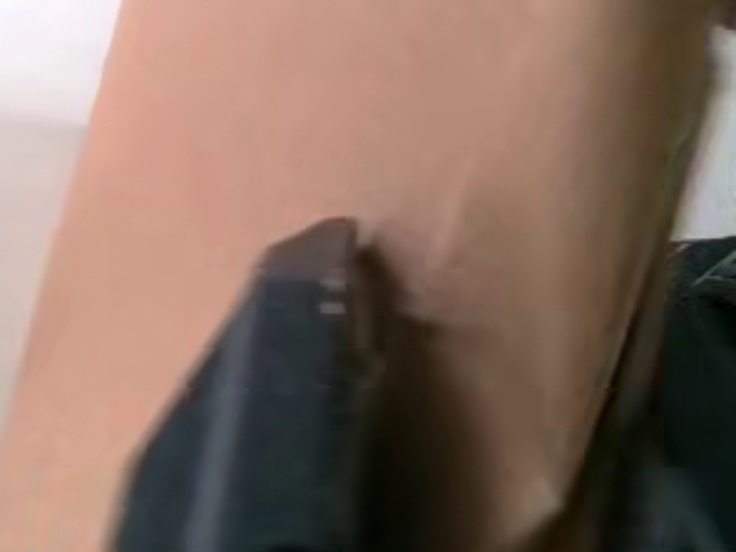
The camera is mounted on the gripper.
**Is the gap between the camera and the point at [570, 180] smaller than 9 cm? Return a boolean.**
True

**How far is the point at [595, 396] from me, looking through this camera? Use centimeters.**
Approximately 6.5 cm.

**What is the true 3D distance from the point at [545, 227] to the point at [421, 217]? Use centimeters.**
Around 1.7 cm.

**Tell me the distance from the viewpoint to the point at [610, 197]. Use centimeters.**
The camera is 6.4 cm from the point at [610, 197].

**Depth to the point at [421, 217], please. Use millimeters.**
Approximately 83 mm.

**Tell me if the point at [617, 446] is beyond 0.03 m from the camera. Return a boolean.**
True

